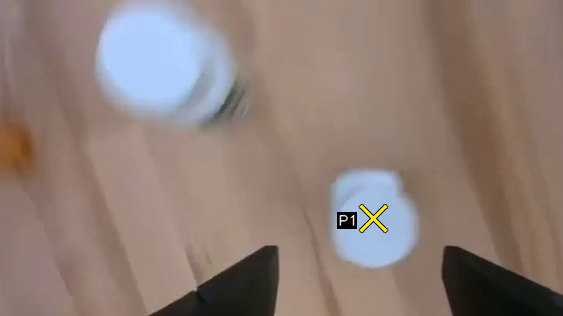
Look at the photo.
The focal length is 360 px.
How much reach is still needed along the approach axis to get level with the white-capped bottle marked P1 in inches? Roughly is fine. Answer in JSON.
{"result_in": 2}

